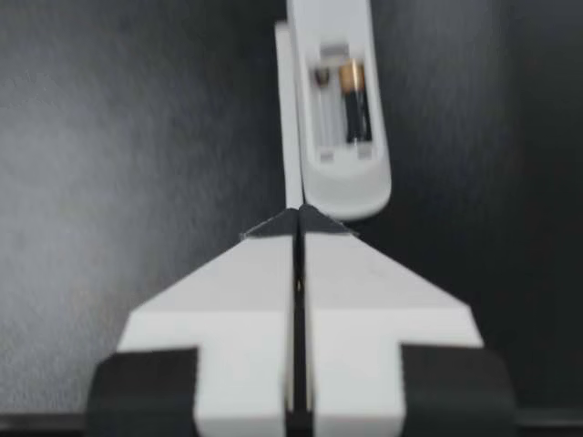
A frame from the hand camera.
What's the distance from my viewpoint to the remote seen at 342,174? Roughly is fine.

The remote seen at 342,174 sits 30 centimetres from the camera.

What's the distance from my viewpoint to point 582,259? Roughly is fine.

Point 582,259 lies at roughly 31 centimetres from the camera.

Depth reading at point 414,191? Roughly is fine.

From where the picture was taken, point 414,191 is about 32 centimetres away.

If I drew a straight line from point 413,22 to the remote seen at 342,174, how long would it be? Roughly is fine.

The real-world distance between point 413,22 and the remote seen at 342,174 is approximately 11 centimetres.

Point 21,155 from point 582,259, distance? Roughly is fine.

Point 21,155 and point 582,259 are 32 centimetres apart.

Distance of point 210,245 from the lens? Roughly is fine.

Relative to the camera, point 210,245 sits at a depth of 32 centimetres.

